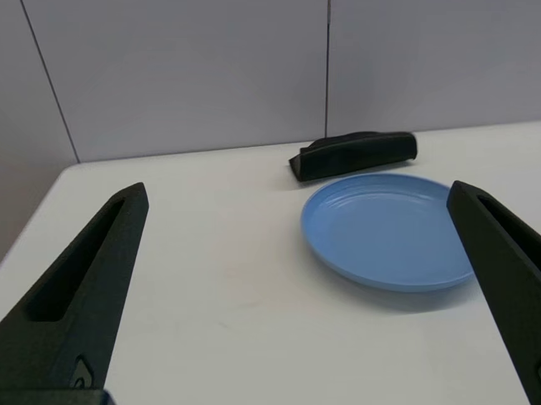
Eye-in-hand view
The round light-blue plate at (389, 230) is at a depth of 44.9 cm.
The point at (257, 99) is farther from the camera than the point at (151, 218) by 11.1 cm.
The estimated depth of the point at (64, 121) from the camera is 59.6 cm.
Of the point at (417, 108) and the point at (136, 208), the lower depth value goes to the point at (136, 208).
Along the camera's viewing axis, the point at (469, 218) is 11.1 cm out.
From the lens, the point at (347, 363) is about 31.9 cm away.
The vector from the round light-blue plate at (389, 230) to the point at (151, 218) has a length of 28.9 cm.
